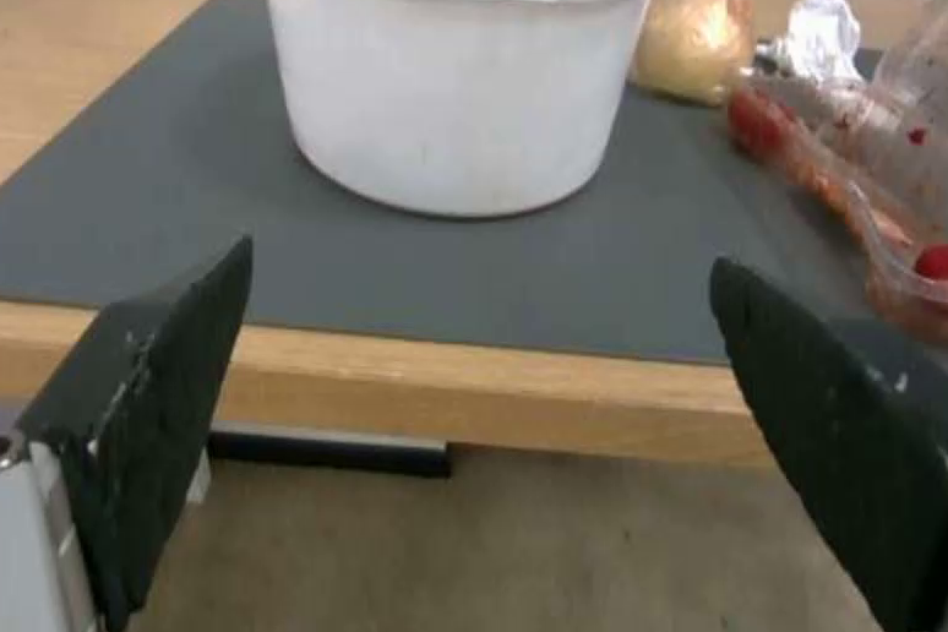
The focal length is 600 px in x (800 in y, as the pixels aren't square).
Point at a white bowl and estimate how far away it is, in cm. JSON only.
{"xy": [457, 39], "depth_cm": 25.9}
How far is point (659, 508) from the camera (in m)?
1.205
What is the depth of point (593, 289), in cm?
27.8
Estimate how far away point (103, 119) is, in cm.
37.1
